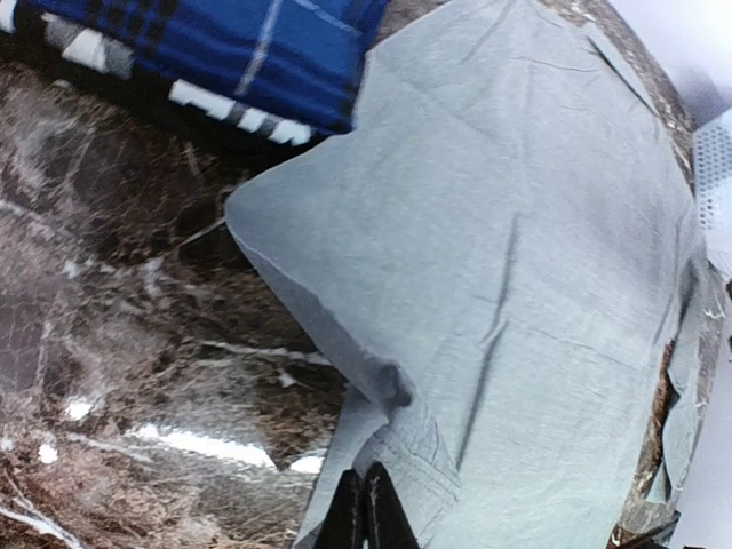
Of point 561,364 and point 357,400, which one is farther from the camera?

point 561,364

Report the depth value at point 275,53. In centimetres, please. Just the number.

12.7

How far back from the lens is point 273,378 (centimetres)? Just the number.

19.6

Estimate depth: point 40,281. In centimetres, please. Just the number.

14.8

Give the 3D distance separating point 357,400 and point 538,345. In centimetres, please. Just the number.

14.8

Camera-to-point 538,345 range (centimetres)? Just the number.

27.0

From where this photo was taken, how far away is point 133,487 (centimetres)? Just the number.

16.4

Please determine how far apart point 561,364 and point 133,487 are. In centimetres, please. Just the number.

31.1

